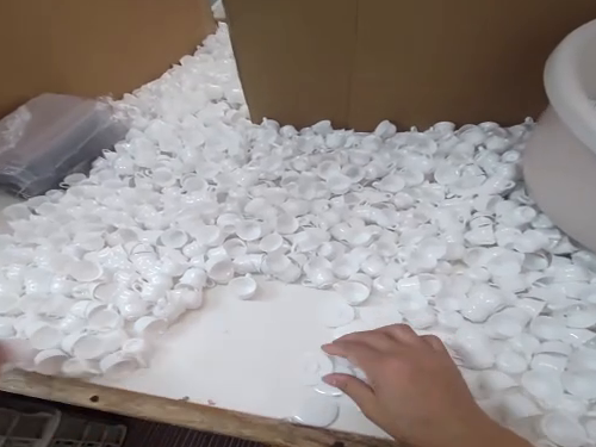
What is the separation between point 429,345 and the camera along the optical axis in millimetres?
285

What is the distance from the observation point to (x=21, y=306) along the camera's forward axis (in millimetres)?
315

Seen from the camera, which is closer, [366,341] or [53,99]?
[366,341]

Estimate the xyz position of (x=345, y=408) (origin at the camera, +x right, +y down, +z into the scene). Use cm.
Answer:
(3.7, 19.1, 26.9)

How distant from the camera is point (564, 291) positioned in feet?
1.058

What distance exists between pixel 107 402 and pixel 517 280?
365 millimetres

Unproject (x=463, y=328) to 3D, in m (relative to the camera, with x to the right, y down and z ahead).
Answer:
(0.139, 0.119, 0.311)

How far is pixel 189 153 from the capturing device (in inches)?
16.48

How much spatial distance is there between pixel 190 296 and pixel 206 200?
139 millimetres

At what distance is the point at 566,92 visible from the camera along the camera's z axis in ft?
0.930

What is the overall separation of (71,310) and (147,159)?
239 mm

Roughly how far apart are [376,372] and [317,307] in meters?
0.097

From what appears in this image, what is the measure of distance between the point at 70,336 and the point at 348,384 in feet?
0.786

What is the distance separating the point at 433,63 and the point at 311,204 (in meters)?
0.266

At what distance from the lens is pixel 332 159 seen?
1.467 feet

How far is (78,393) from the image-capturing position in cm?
25.6

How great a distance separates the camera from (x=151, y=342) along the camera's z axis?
0.310 m

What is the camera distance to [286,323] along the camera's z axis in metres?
0.331

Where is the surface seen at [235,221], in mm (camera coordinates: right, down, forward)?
(-63, -1, 378)
